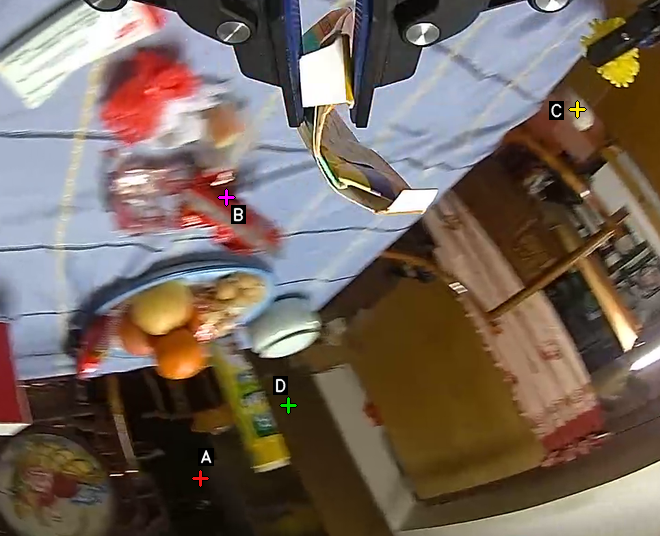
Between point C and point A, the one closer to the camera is point C.
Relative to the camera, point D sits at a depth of 8ft.
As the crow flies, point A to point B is 16ft.
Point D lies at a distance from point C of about 9ft.
